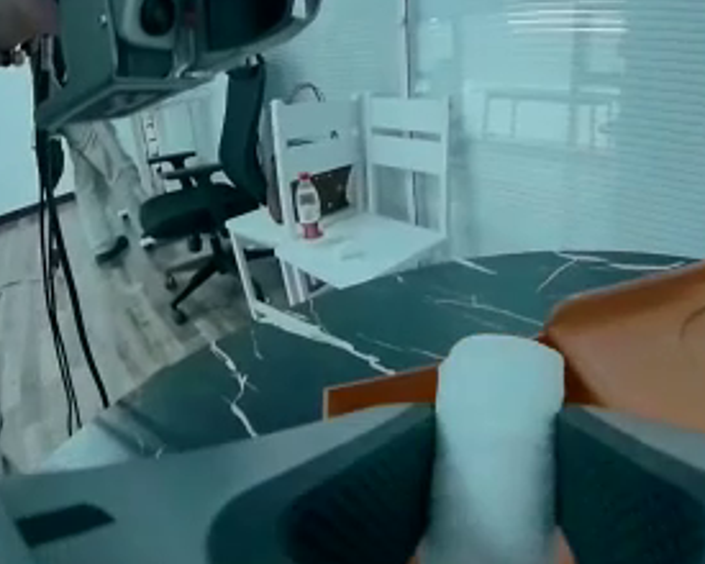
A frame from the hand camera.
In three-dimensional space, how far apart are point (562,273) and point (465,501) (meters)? 0.327 m
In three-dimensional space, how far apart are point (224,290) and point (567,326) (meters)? 2.112 m
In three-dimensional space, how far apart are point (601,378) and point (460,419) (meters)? 0.094 m
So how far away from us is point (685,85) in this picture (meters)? 0.542 m
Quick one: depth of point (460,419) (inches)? 3.9 in
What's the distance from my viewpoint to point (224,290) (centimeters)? 213.8 cm
